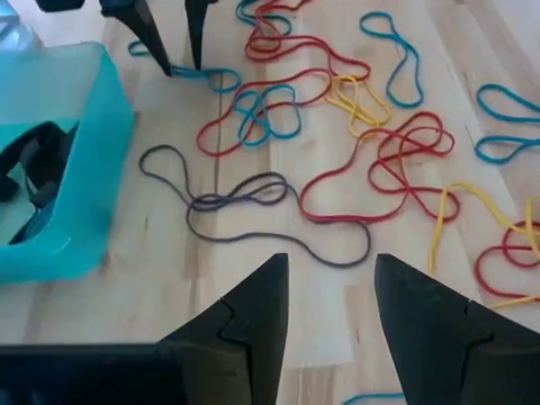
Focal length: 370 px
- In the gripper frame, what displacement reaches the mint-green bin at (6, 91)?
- Left: 27.7 cm, up: 4.2 cm, forward: 24.4 cm
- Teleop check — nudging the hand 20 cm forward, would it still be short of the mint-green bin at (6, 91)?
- Yes
